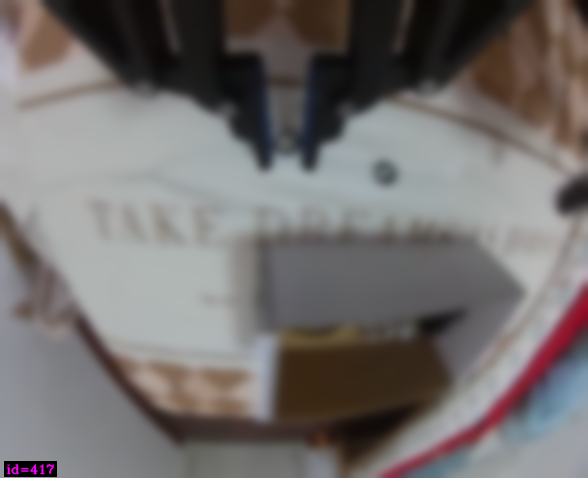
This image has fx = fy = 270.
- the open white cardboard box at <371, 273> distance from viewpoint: 145 millimetres.
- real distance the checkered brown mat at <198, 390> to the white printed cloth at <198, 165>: 258 millimetres.
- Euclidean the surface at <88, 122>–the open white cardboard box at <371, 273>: 190 millimetres.
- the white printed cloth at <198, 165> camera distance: 137 millimetres.
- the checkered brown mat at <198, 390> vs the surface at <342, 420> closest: The checkered brown mat at <198, 390>.
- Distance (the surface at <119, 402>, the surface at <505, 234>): 1459 millimetres.
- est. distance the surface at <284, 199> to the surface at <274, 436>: 1965 millimetres.
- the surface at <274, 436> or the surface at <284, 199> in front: The surface at <284, 199>.
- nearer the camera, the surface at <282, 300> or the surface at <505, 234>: The surface at <282, 300>.
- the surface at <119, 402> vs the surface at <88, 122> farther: The surface at <119, 402>.
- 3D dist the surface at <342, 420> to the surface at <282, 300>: 1792 millimetres.
